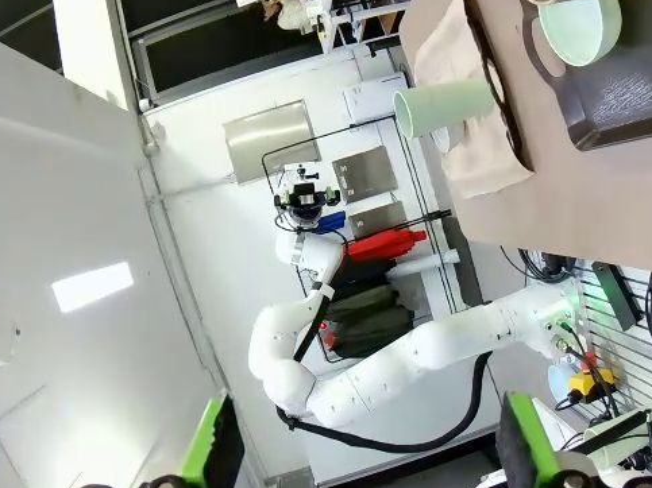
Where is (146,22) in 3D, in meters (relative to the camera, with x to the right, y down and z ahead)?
(-1.810, -2.228, 4.348)

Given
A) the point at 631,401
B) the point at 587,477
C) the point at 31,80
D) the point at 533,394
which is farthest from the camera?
the point at 533,394

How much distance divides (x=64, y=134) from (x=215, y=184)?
1.690 meters

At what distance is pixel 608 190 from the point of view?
1.794ft

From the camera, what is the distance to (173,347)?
3674 millimetres

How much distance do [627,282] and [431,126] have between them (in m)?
0.462

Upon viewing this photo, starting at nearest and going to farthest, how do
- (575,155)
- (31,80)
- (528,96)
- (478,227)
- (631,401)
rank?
(575,155)
(528,96)
(631,401)
(478,227)
(31,80)

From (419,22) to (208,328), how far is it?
389.5 centimetres

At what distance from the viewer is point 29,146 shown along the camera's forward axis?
244.4cm

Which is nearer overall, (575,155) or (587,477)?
(587,477)

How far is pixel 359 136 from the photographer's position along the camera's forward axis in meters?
4.388

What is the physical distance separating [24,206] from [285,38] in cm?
300.0

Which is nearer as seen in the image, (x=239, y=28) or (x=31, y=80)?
(x=31, y=80)

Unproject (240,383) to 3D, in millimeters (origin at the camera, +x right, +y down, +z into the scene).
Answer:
(-821, 1314, 4477)

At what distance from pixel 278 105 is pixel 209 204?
110.5cm

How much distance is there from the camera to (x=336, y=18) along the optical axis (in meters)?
3.005

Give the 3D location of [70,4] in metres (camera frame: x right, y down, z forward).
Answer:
(-2.556, -2.405, 4.022)

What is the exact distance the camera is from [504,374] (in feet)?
13.411

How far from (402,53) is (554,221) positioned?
382.8cm

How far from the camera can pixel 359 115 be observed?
4.296 metres

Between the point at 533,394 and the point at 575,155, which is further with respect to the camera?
the point at 533,394

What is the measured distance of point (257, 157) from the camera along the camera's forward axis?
4.426 meters

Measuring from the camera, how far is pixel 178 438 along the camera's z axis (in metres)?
3.092
